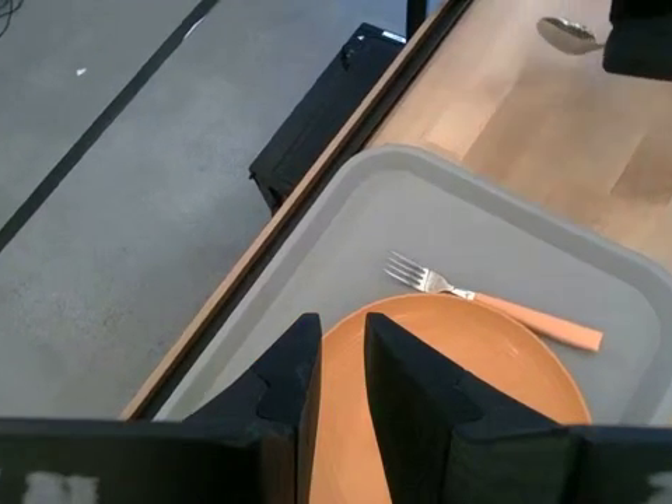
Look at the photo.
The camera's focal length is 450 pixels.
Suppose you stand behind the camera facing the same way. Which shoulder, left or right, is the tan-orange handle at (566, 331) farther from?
Left

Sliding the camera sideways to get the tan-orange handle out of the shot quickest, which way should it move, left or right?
Left

